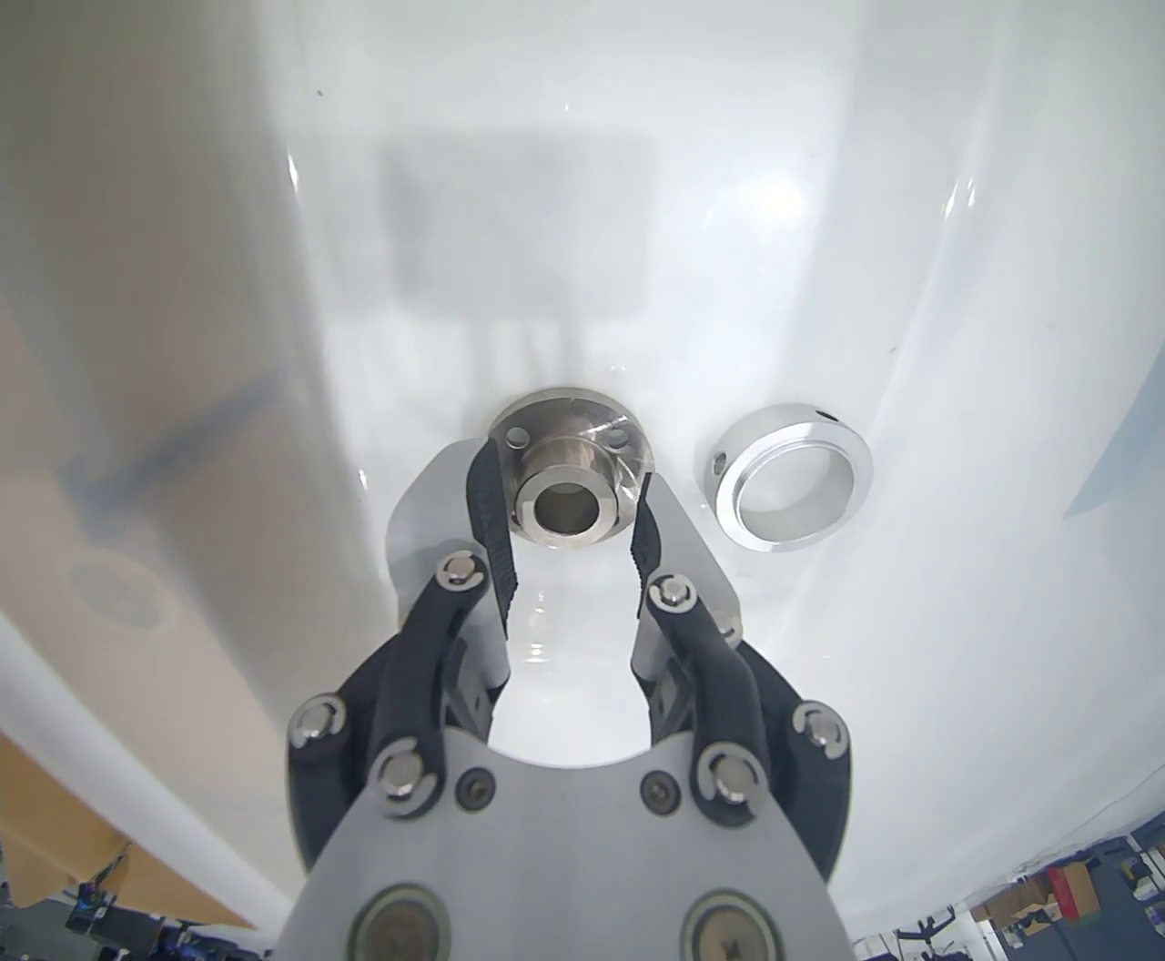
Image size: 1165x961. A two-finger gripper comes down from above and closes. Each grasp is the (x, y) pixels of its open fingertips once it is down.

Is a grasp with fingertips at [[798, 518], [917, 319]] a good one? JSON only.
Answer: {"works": false, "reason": "finger_hits_object"}

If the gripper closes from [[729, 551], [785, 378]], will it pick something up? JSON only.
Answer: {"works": true}

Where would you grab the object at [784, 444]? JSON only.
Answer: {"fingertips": [[694, 540], [879, 406]]}

